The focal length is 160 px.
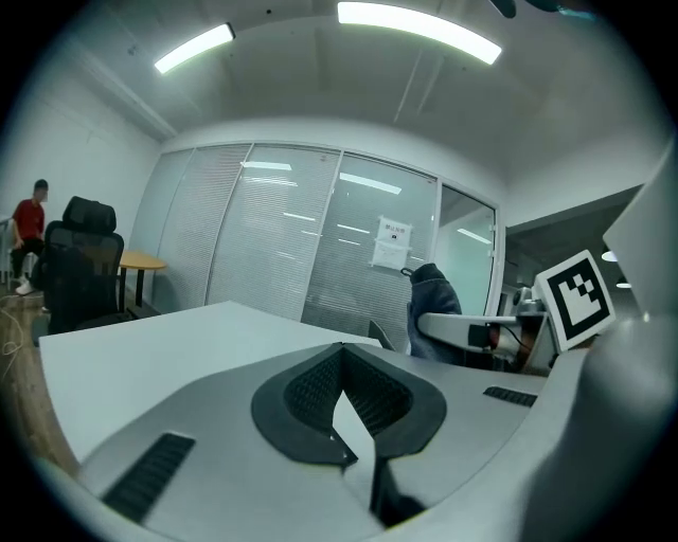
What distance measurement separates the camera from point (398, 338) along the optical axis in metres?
1.555

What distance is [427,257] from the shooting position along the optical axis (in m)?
1.626

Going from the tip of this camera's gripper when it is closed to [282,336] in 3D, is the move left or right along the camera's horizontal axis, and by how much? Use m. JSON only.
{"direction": "left", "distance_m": 0.302}

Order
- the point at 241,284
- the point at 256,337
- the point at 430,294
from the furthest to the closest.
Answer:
the point at 241,284
the point at 256,337
the point at 430,294

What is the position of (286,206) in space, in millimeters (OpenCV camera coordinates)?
(-594, -660, 1625)

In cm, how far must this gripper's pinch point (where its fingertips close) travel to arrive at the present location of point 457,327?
10.7

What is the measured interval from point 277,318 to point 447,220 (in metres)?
2.102

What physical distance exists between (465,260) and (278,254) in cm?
221.4

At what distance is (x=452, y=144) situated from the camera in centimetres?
174.9

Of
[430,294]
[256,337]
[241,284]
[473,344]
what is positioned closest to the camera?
[473,344]

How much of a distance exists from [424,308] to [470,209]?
2454 millimetres

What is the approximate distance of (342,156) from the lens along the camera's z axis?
1680 millimetres

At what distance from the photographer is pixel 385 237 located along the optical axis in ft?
5.322

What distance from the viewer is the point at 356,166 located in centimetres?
168.4

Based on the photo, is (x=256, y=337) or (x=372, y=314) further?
(x=372, y=314)

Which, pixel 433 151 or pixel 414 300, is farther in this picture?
pixel 433 151

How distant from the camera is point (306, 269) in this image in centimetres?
157.8

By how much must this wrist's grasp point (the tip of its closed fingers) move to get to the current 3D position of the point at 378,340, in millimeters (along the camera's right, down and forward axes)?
(250, 452, 935)

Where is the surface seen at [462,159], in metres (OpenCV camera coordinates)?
(1.761, -1.588, 1.743)

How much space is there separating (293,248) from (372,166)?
1.307m

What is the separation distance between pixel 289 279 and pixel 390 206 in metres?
1.319

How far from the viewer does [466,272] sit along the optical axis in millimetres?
1717

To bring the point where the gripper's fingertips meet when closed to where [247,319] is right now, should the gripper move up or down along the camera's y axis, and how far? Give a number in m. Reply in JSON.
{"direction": "down", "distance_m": 0.235}

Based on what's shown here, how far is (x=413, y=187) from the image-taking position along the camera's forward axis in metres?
1.683

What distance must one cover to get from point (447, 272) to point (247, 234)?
2328mm

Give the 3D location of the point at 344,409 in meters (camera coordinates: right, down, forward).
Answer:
(0.009, 0.389, 0.357)
